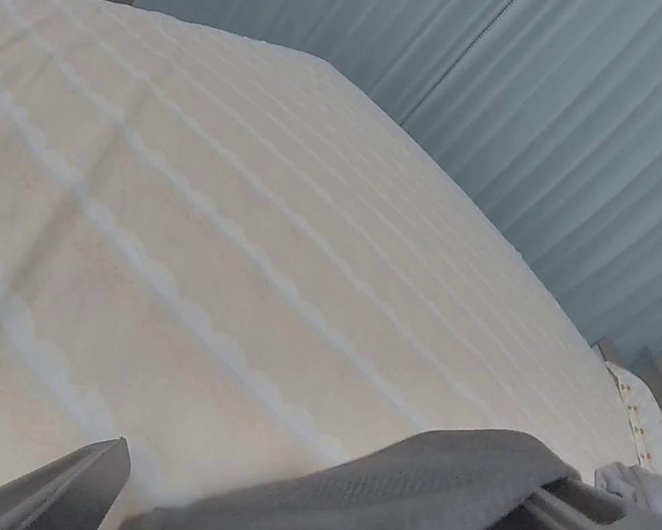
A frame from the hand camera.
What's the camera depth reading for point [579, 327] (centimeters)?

139.6 centimetres

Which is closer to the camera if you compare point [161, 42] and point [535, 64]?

Point [161, 42]

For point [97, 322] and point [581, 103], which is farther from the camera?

Point [581, 103]

